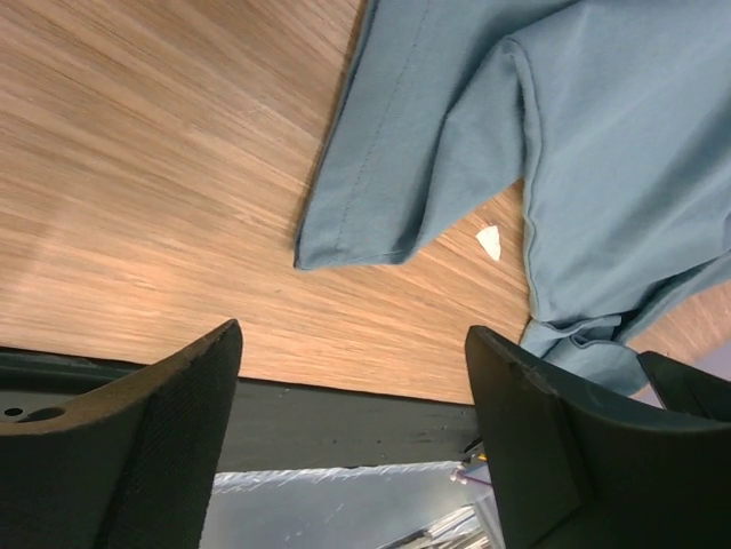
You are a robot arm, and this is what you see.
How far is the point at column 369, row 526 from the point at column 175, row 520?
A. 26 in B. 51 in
A.
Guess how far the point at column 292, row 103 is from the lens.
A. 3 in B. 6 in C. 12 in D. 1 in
B.
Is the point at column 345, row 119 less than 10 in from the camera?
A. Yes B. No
A.
